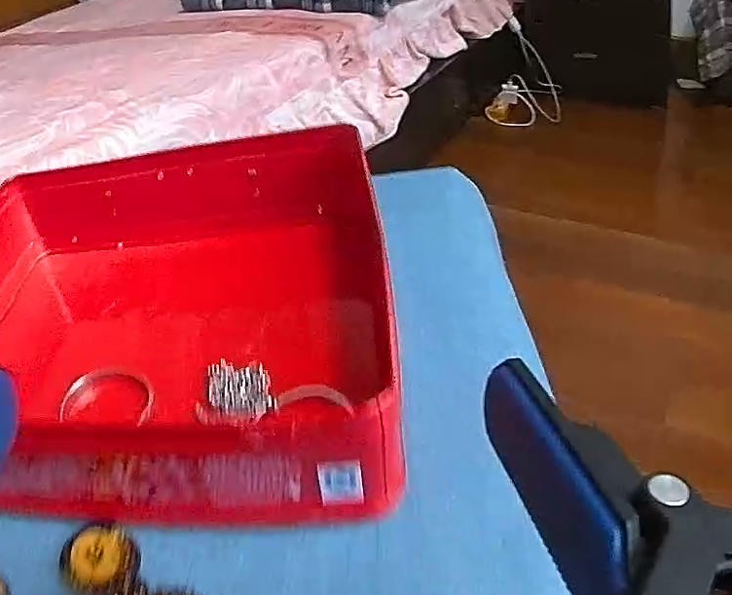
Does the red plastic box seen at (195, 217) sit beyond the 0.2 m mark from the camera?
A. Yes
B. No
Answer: A
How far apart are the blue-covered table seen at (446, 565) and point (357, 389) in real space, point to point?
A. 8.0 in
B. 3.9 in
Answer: B
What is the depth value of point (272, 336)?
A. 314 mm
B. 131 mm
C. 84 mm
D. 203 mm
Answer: A
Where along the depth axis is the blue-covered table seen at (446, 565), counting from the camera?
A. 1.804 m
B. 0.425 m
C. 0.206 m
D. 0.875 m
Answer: C
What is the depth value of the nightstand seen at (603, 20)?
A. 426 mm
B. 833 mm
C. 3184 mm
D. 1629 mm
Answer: D
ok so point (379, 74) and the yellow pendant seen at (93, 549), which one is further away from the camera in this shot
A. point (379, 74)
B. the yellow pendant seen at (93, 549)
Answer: A
